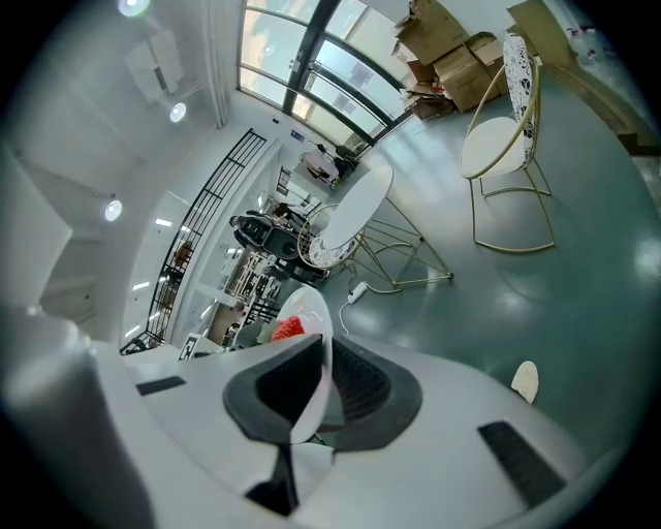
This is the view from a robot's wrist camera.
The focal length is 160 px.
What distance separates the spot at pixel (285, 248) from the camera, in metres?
1.798
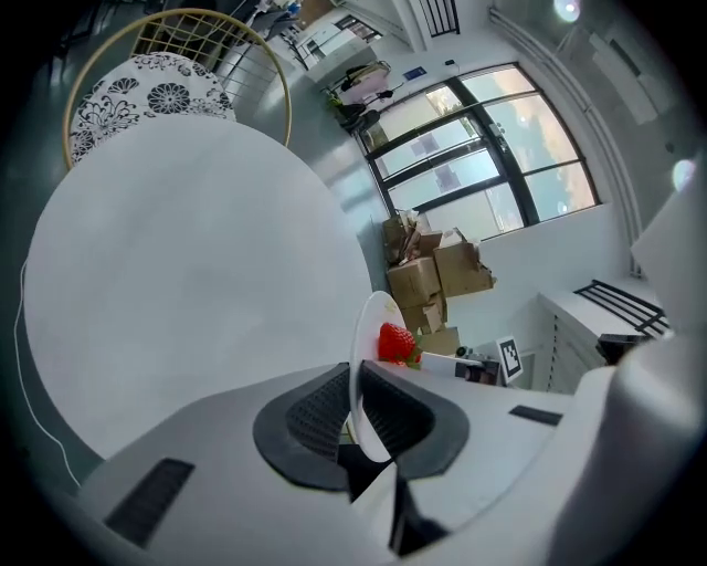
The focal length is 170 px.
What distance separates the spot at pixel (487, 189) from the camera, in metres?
2.373
